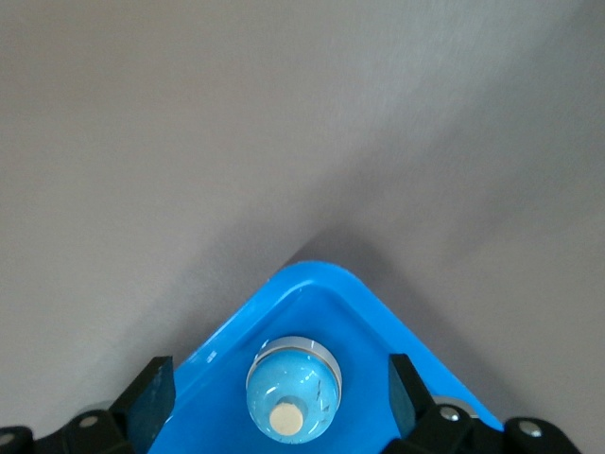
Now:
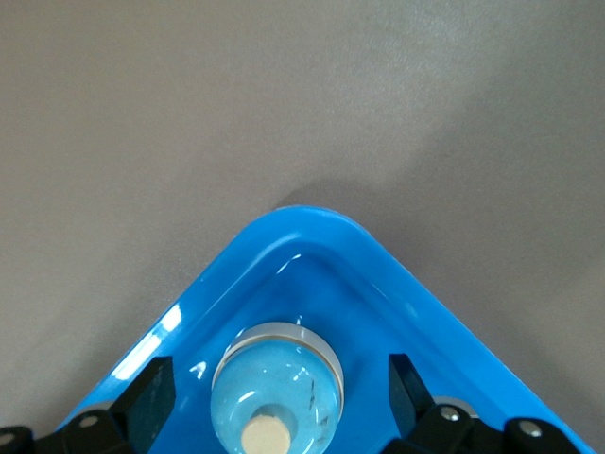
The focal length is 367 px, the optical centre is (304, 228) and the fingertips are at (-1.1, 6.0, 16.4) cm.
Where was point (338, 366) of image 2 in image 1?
[338, 369]
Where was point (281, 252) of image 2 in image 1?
[299, 291]
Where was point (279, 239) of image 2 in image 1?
[298, 284]
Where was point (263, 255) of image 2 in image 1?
[286, 295]
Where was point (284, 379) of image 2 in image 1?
[298, 378]
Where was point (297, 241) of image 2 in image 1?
[311, 285]
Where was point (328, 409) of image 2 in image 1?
[329, 400]
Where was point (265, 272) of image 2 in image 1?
[286, 303]
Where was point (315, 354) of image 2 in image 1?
[320, 360]
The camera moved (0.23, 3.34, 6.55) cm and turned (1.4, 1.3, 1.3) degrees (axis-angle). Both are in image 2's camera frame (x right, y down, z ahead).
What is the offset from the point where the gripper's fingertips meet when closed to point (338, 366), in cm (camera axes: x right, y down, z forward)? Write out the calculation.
Same point in image 1: (338, 369)
Lens distortion: small, but the point shifts too little to triangulate reliably
Depth by eye: about 18.1 cm
Right of the camera = (x - centre x) * depth / focal length = (338 - 304) * 18.1 / 367 = 1.7 cm
Down from the camera = (y - centre y) * depth / focal length = (366 - 228) * 18.1 / 367 = 6.8 cm
Offset = (right, down, depth) - fingertips = (1.7, 6.8, 18.1) - (-1.1, 6.0, 16.4) = (2.8, 0.8, 1.7) cm
Between the fingers? no
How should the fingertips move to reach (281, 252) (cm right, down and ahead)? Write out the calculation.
Same point in image 1: (299, 291)
Lens distortion: small
Without the rotation = (299, 291) rotated by (-1.4, -1.3, -1.3) degrees = (292, 301)
Disparity in y = 301 - 252 = 49 px
Pixels from centre = 301 - 228 = 73 px
Depth = (focal length * move down - pixels from centre * move ahead) / disparity = (367 * 3.34 - 73 * 6.55) / 49 = (1225.78 - 478.15) / 49 = 747.63 / 49 = 15.3 cm
Right of the camera = (x - centre x) * depth / focal length = (281 - 304) * 15.3 / 367 = -1.0 cm
Down from the camera = (y - centre y) * depth / focal length = (252 - 228) * 15.3 / 367 = 1.0 cm
Offset = (right, down, depth) - fingertips = (-1.0, 1.0, 15.3) - (-1.1, 6.0, 16.4) = (0.1, -5.0, -1.1) cm
Between the fingers? no
